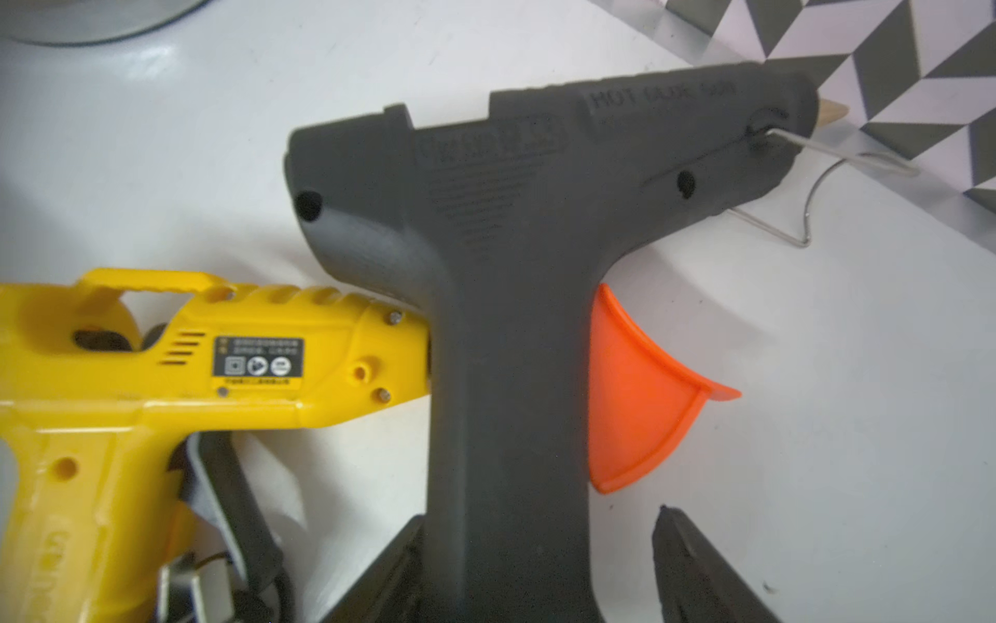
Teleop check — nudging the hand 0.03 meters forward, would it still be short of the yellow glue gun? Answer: No
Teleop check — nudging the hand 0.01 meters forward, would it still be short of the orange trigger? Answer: Yes
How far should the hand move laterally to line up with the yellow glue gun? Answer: Left 0.066 meters
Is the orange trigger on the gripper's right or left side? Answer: Right
